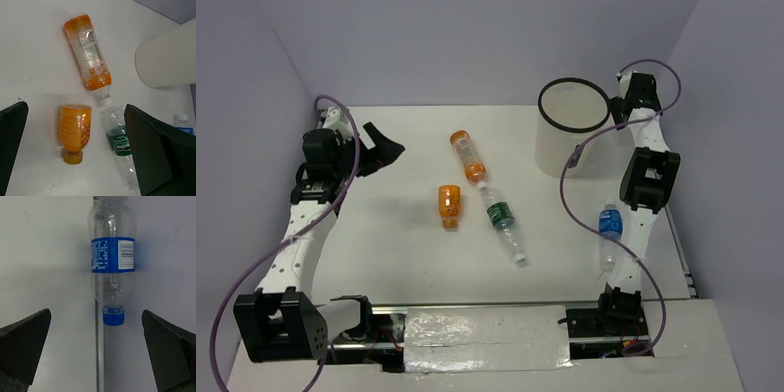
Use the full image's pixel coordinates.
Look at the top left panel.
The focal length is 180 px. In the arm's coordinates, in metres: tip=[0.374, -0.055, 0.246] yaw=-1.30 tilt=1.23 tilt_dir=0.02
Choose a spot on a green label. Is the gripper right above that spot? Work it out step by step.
Green label: pixel (120, 138)
Spot straight below the gripper: (5, 122)
Error right in the image ≈ 0.251 m
Error up in the image ≈ -0.027 m
Image right, in the arm's axes = (cos(yaw), sin(yaw)) = (cos(-1.30), sin(-1.30)) = (0.267, -0.964)
Image up, in the arm's axes = (-sin(yaw), cos(yaw)) = (0.964, 0.267)
Move = error right × image right + error up × image up = 0.251 × (0.267, -0.964) + (-0.027) × (0.964, 0.267) = (0.041, -0.249) m
Target = tip + move = (0.374, -0.055) + (0.041, -0.249) = (0.415, -0.304) m
Distance to move = √(0.041² + (-0.249)²) = 0.252 m
Lined up (within 0.02 m)? 0.252 ≥ 0.02, so no
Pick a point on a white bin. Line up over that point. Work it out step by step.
White bin: pixel (183, 53)
Spot straight below the gripper: (5, 122)
Error right in the image ≈ 0.370 m
Error up in the image ≈ 0.183 m
Image right, in the arm's axes = (cos(yaw), sin(yaw)) = (cos(-1.30), sin(-1.30)) = (0.267, -0.964)
Image up, in the arm's axes = (-sin(yaw), cos(yaw)) = (0.964, 0.267)
Move = error right × image right + error up × image up = 0.370 × (0.267, -0.964) + 0.183 × (0.964, 0.267) = (0.275, -0.308) m
Target = tip + move = (0.374, -0.055) + (0.275, -0.308) = (0.649, -0.363) m
Distance to move = √(0.275² + (-0.308)²) = 0.413 m
Lined up to begin with (within 0.02 m)? 0.413 ≥ 0.02, so no
